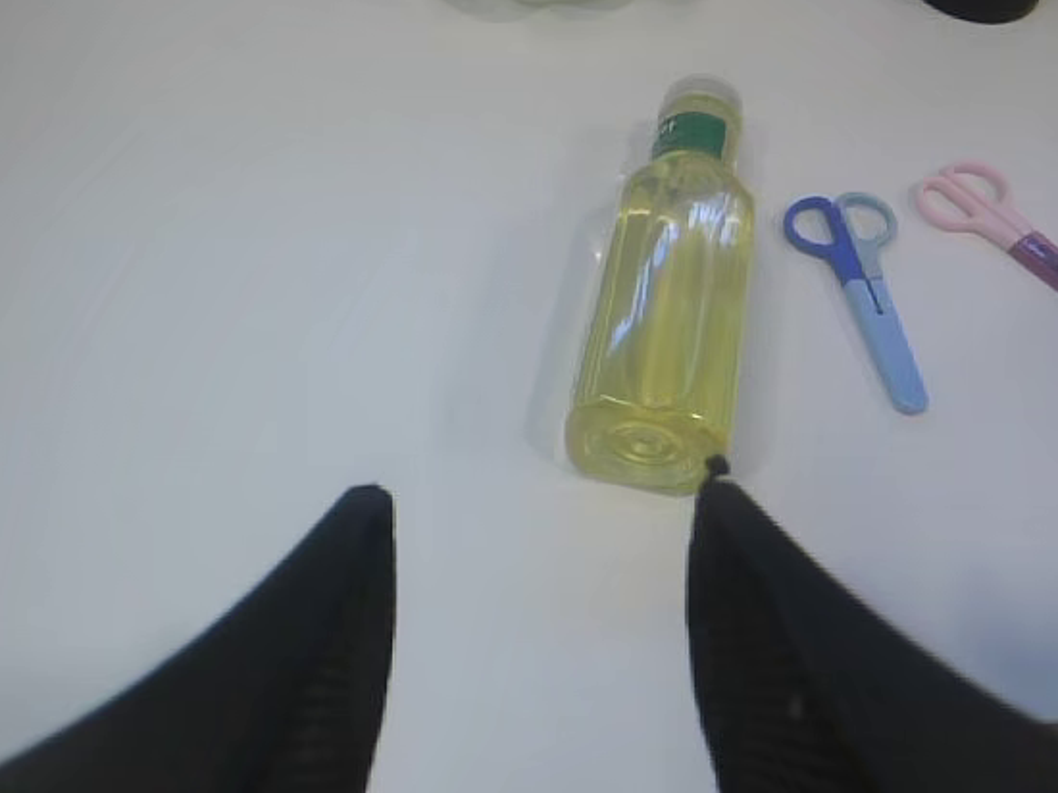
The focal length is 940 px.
Width of the bottle at (649, 416) please. In m, please.

0.06 meters

From this vantage point, how far off is the blue scissors in m?

0.45 meters

Camera-to-bottle at (649, 416) range in m?

0.34 meters

